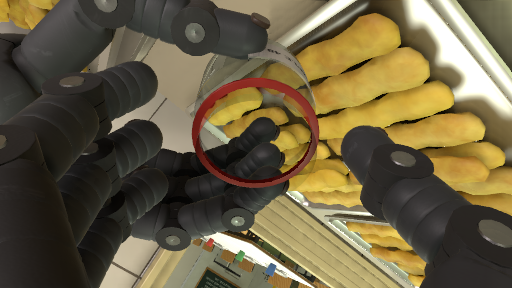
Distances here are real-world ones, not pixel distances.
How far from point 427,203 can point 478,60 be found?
0.181m

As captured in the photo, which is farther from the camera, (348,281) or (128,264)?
(348,281)

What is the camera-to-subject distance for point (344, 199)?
559mm

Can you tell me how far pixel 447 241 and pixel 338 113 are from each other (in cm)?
30.0

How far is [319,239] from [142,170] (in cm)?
96.2

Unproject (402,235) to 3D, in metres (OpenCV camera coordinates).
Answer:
(0.044, 0.028, 0.104)

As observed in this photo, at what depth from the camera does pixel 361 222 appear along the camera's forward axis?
61.3cm

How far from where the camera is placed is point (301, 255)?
102.3cm

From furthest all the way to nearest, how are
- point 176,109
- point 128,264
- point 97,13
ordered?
point 176,109 > point 128,264 > point 97,13

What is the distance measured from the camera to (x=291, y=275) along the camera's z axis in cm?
283.0

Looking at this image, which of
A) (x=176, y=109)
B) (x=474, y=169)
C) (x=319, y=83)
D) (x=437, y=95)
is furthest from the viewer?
(x=176, y=109)

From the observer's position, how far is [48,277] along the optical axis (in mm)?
47

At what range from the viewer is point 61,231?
57 millimetres

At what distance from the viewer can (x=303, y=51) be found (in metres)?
0.323

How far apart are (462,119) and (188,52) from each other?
0.815 ft

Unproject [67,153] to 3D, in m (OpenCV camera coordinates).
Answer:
(-0.046, 0.002, 0.083)

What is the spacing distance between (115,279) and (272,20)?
0.698m

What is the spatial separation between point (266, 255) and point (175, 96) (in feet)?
7.085

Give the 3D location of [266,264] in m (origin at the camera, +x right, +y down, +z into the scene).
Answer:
(0.097, 1.114, 3.167)

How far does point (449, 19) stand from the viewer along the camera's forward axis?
21.6 centimetres

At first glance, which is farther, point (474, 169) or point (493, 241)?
point (474, 169)

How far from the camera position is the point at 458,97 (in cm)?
28.6

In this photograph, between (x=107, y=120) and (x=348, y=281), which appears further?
(x=348, y=281)
